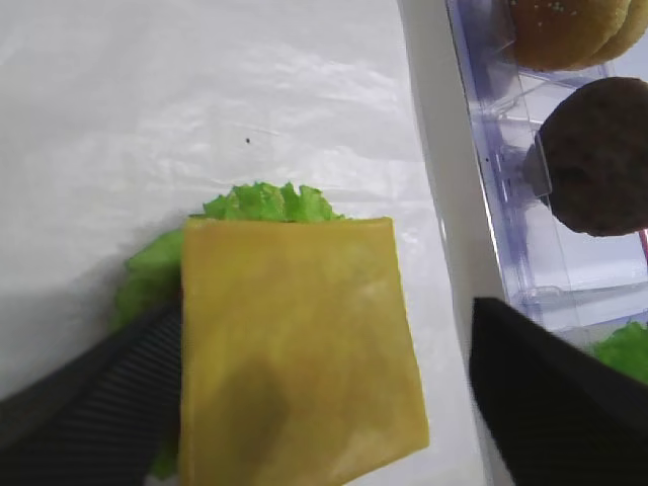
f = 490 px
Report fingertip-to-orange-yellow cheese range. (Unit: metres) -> approximately 0.035 metres
